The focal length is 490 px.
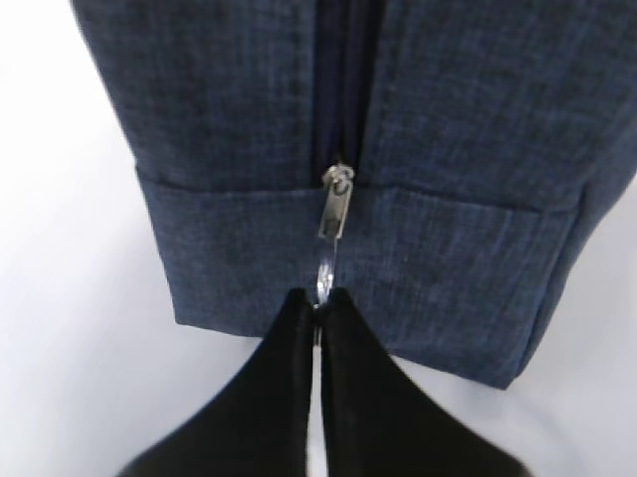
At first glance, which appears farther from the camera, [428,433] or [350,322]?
[350,322]

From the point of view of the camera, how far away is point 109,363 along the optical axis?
0.202 m

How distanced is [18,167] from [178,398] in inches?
7.58

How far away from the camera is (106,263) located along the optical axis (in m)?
0.232

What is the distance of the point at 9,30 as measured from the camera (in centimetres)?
40.9

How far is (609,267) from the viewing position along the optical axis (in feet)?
0.559

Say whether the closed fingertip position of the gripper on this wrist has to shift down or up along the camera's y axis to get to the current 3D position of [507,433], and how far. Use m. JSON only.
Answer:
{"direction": "down", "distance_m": 0.040}

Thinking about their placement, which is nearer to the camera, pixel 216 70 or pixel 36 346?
pixel 216 70

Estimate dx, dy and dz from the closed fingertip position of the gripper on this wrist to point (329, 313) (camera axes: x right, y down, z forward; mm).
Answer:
(3, -6, -19)

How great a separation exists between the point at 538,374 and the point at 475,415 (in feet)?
0.081

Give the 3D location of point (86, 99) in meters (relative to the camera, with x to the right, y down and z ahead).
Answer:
(-0.151, -0.078, 0.317)

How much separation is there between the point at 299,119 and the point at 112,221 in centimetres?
18.3

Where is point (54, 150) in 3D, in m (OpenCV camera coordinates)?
(-0.158, -0.042, 0.293)

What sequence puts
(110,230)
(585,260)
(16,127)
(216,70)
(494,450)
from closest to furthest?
(494,450) → (216,70) → (585,260) → (110,230) → (16,127)

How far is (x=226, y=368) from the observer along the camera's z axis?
7.34 inches

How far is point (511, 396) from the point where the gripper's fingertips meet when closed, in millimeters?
77

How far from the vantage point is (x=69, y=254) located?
0.242 m

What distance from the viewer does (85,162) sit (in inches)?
11.01

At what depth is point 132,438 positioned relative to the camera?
7.11 inches

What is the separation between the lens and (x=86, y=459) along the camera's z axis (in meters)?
0.181

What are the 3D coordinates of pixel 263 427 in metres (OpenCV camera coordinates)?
(-0.008, 0.028, 0.066)

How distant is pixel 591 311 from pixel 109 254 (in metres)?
0.204

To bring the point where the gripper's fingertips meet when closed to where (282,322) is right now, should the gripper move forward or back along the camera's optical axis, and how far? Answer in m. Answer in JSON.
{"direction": "back", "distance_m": 0.023}

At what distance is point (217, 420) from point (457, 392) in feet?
0.372

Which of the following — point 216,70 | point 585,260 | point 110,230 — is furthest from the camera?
point 110,230

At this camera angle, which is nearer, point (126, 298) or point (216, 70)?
point (216, 70)

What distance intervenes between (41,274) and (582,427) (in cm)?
23.5
